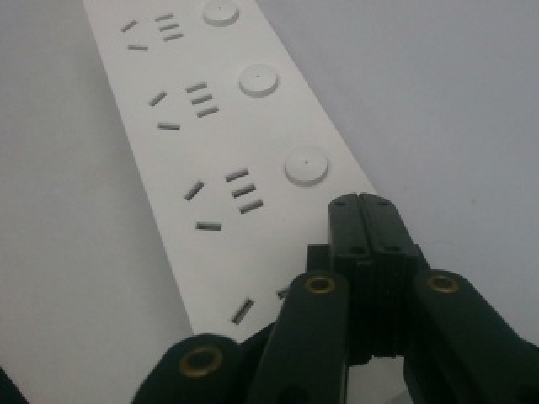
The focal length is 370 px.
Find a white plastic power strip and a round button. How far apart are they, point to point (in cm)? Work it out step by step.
White plastic power strip: at (248, 164), depth ≈ 12.3 cm
Round button: at (307, 160), depth ≈ 12.3 cm
Difference across the image ≈ 2.0 cm
Depth difference = 12.3 − 12.3 = 0.0 cm
Distance = √(difference across the image² + depth difference²) = √(2.0² + 0.0²) = 2.0 cm
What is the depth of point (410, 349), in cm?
7.1
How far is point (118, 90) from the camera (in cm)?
13.4
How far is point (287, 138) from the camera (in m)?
0.13
